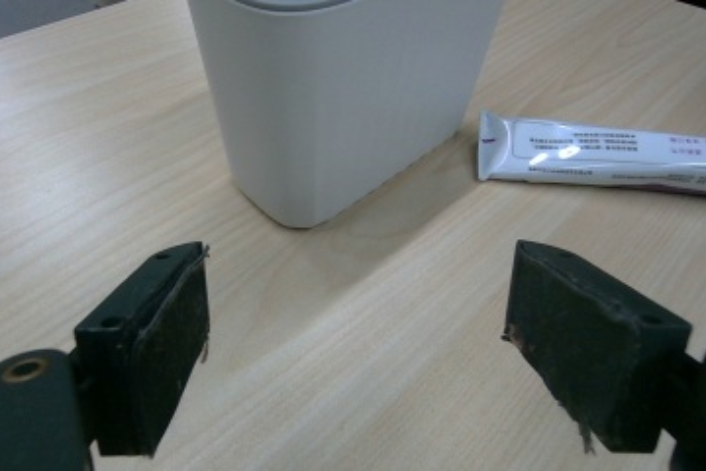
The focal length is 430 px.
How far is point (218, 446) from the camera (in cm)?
15.3
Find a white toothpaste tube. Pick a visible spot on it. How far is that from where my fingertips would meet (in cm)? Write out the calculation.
Where the fingertips would meet: at (361, 263), depth ≈ 11.4 cm
White toothpaste tube: at (544, 152), depth ≈ 23.5 cm
Ahead = object depth - fingertip depth = 23.5 - 11.4 = 12.1 cm
Right of the fingertips ≈ 11.2 cm
Down from the fingertips ≈ -5.4 cm
Total distance = sqrt(ahead^2 + right^2 + down^2) = sqrt(12.1^2 + 11.2^2 + (-5.4)^2) = 17.3 cm
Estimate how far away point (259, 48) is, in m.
0.141
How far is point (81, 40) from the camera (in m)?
0.345
